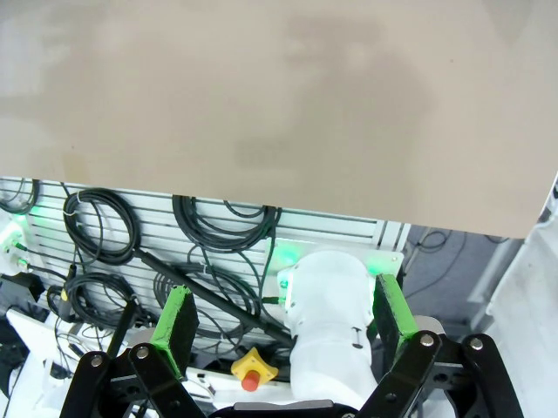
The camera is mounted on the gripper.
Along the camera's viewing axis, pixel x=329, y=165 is 310mm out.
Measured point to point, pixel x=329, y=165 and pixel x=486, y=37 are 210mm apart.
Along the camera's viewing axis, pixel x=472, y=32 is 219mm out.
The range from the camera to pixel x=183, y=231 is 543mm.
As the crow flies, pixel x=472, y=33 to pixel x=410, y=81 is 85mm.
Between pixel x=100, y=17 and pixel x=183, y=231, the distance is 380mm.
